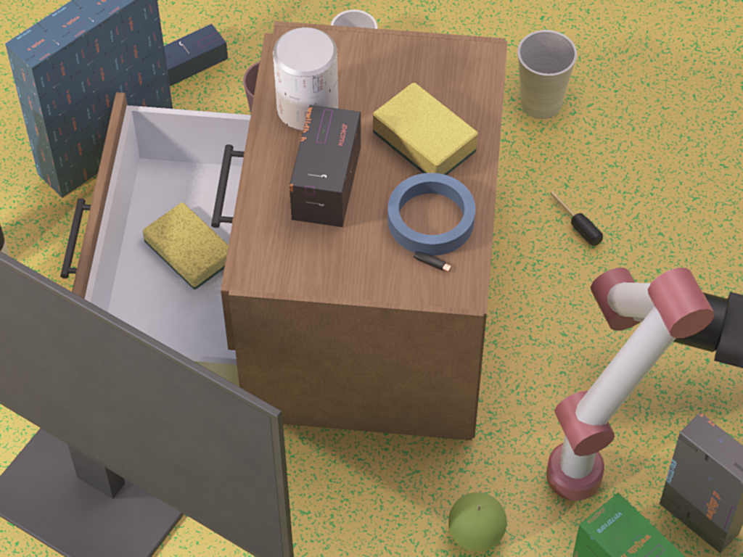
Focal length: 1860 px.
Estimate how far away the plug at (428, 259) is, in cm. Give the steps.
Actual span ~ 4.4 cm
Edges: (414, 253), (449, 268)
Span in the image = sqrt((449 - 414)**2 + (268 - 253)**2) = 38 px
Depth = focal length * actual span / span in the image = 1860 * 4.4 / 38 = 215.4 cm
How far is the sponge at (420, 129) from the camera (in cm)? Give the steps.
Actual span ~ 11.4 cm
Edges: (387, 102), (462, 162)
Span in the image = sqrt((462 - 387)**2 + (162 - 102)**2) = 96 px
Depth = focal length * actual span / span in the image = 1860 * 11.4 / 96 = 220.9 cm
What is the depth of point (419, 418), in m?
2.299
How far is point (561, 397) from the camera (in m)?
2.368
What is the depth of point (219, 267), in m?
2.450
